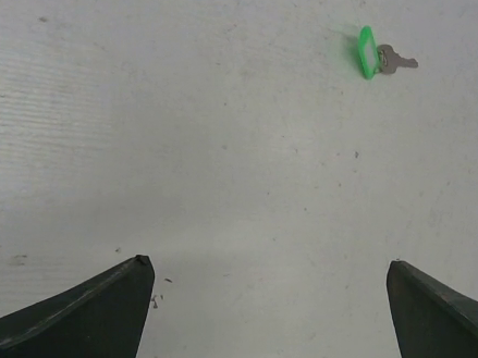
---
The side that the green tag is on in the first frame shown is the right.
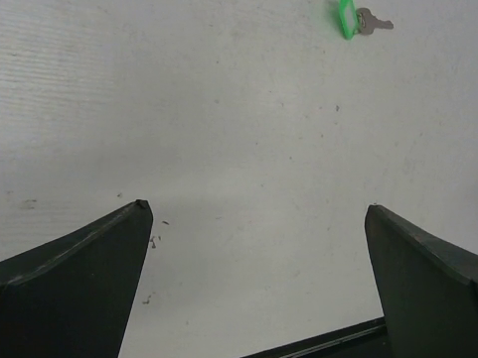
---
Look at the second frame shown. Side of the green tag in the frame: right.
